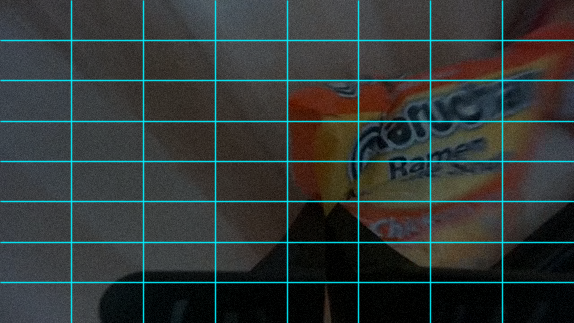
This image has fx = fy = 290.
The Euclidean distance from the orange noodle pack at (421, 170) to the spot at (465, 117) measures 0.026 metres.
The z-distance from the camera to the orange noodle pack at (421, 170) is 0.116 metres.
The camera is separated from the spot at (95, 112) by 0.097 metres.
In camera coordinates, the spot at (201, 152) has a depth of 0.112 metres.
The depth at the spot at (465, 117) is 0.113 metres.
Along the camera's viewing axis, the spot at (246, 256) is 0.137 metres out.
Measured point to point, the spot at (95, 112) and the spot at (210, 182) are 0.046 metres apart.
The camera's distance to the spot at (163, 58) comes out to 0.098 metres.
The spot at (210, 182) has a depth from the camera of 0.118 metres.
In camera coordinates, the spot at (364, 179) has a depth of 0.108 metres.
